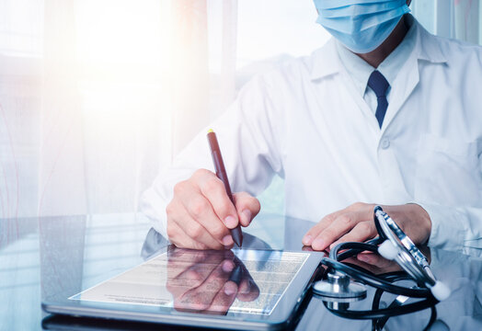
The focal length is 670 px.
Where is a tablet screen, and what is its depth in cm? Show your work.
Position in the image: (203, 281)
Opposite edges: (69, 298), (297, 272)
Size in pixels = sqrt((297 - 69)^2 + (298 - 272)^2) = 229 px
Real size: about 20.4 cm
Depth = focal length * real size / size in pixels = 670 * 20.4 / 229 = 59.7 cm
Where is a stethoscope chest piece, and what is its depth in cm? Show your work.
Position in the image: (338, 291)
Opposite edges: (313, 287), (365, 293)
Size in pixels = sqrt((365 - 313)^2 + (293 - 287)^2) = 52 px
Real size: about 4.5 cm
Depth = focal length * real size / size in pixels = 670 * 4.5 / 52 = 58.0 cm
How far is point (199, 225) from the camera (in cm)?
75.7
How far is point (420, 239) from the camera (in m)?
0.82
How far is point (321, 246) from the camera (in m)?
0.75
